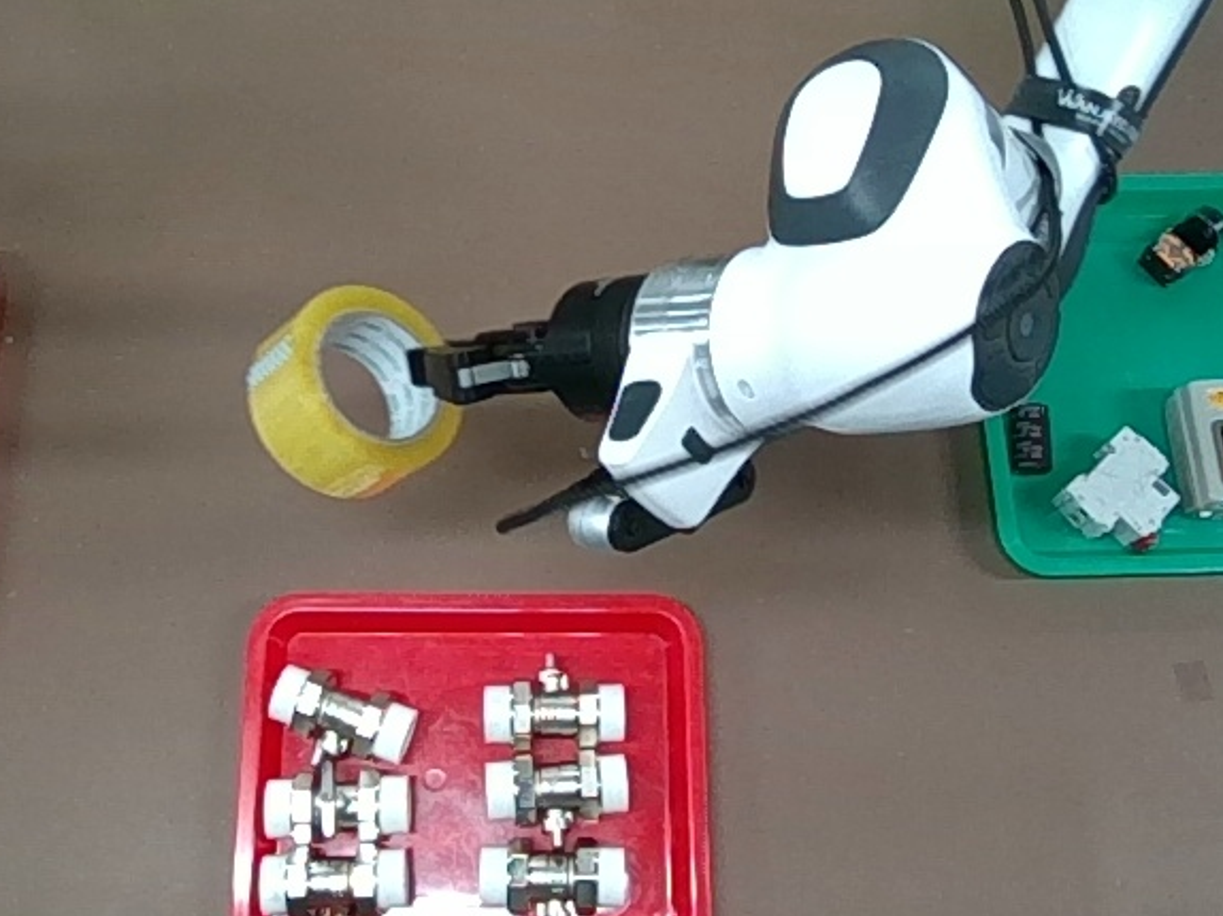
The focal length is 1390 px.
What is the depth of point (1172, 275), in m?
1.144
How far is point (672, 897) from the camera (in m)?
0.990
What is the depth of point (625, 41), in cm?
122.7
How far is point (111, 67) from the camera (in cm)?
122.1
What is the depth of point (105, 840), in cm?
100.7
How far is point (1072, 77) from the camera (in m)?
0.675
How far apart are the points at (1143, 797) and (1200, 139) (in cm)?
55.9
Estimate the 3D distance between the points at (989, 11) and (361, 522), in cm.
71.6
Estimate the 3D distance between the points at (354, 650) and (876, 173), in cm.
61.7
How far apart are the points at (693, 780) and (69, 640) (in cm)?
48.0
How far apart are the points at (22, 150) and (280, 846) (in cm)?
62.6
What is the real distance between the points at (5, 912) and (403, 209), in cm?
62.1
